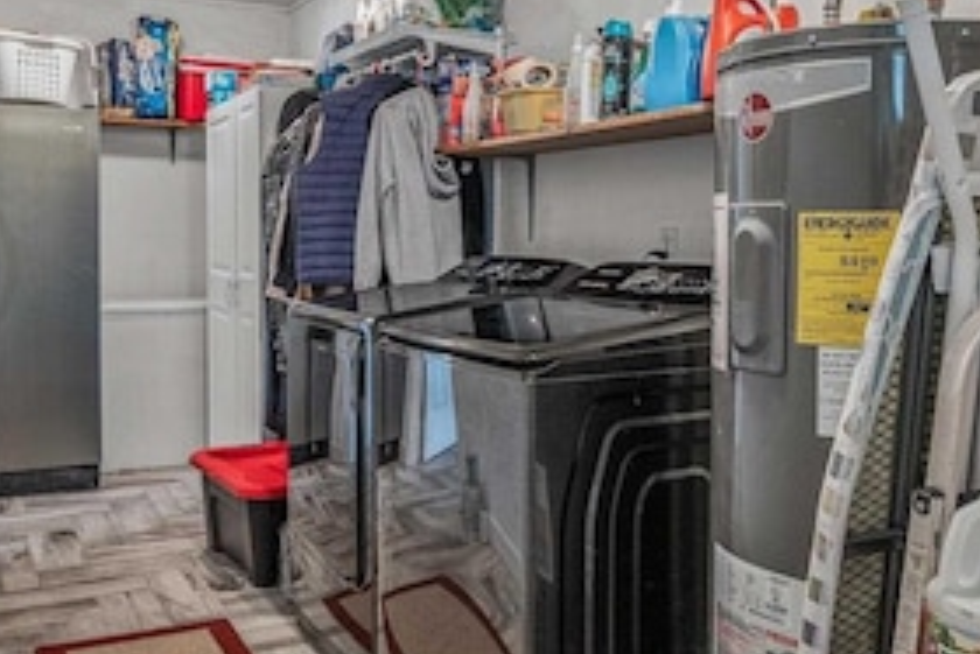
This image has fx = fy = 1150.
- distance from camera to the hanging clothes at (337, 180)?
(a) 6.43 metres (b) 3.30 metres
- b
